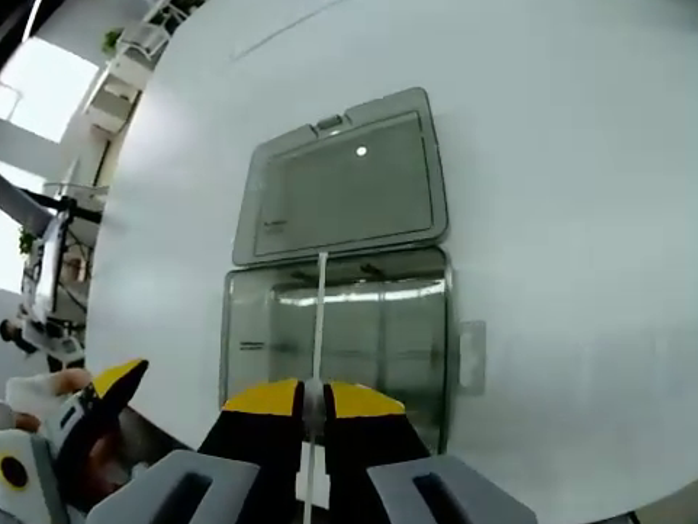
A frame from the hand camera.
**Question:** quick q: the tray at (408, 333) under 11 centimetres from the cam?
A. No
B. Yes
**Answer:** A.

**Question:** quick q: the point at (266, 414) under 10 centimetres from the cam?
A. No
B. Yes
**Answer:** B.

**Question:** quick q: the point at (173, 113) under 19 centimetres from the cam?
A. Yes
B. No
**Answer:** B.

**Question:** quick q: the point at (370, 376) under 10 centimetres from the cam?
A. No
B. Yes
**Answer:** A.

**Question:** quick q: the point at (250, 187) under 14 centimetres from the cam?
A. Yes
B. No
**Answer:** B.

**Question:** quick q: the point at (389, 205) under 39 centimetres from the cam?
A. No
B. Yes
**Answer:** B.

**Question:** What is the distance between the camera and the point at (497, 418)?
A. 8 centimetres
B. 15 centimetres
**Answer:** B.

